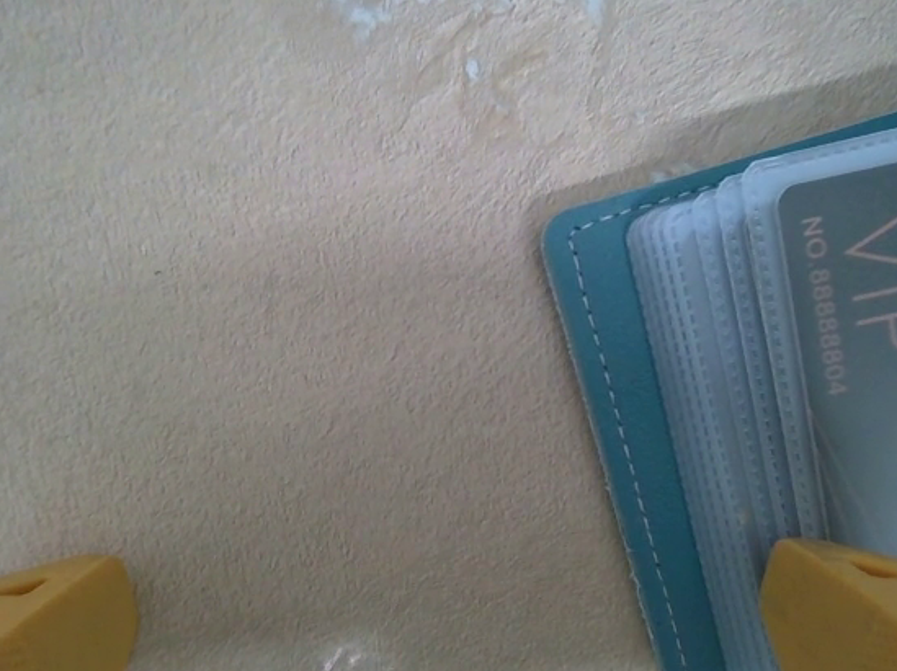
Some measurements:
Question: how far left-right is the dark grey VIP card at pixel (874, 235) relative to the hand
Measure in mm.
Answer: Right by 60 mm

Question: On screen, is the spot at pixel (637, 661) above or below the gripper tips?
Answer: Below

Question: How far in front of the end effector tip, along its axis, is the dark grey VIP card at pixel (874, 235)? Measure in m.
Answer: 0.016 m

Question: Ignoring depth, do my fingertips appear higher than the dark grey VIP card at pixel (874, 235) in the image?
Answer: No

